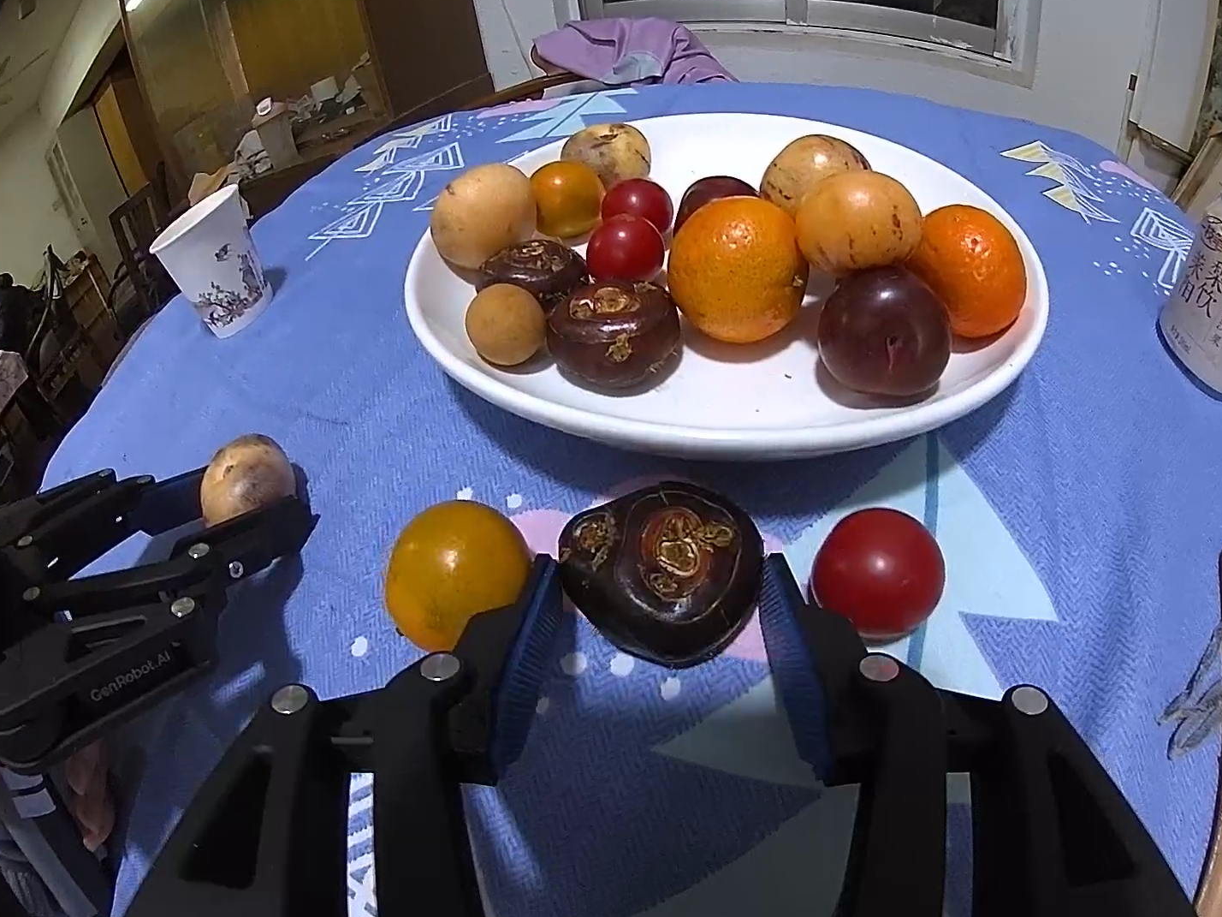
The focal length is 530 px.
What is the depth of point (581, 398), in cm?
16.3
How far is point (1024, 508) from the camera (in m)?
0.132
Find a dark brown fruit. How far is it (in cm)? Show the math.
Pixel: (661, 567)
Edge pixels: (605, 504), (735, 634)
Span in the image = sqrt((735 - 605)^2 + (634 - 504)^2) = 184 px
Actual span ≈ 4.2 cm
Depth = focal length * actual span / span in the image = 530 * 4.2 / 184 = 12.1 cm
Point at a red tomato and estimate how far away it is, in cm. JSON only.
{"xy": [880, 567], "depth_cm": 10.3}
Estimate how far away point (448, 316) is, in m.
0.175
